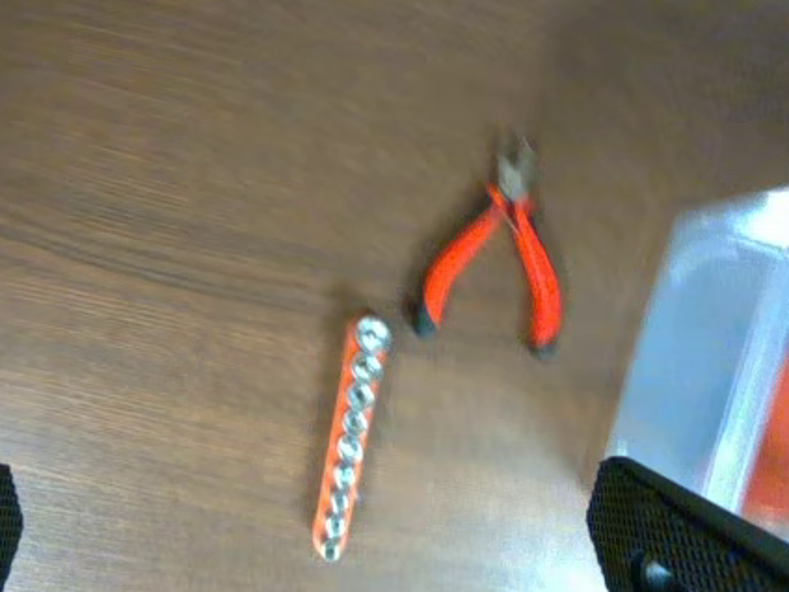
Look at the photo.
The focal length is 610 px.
Prompt: Do we move right or left to line up with the container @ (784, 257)?
Response: The container? right.

Prompt: Forward gap along the tool axis between gripper tips and the container?
Response: The container is 13.1 centimetres ahead.

Prompt: Compared with the jaws, is the pliers on the left or the right?
Response: Pretty sure it's right.

Prompt: The pliers — how far ahead of the fingertips along the approach axis?
Response: Estimated 22.3 centimetres.

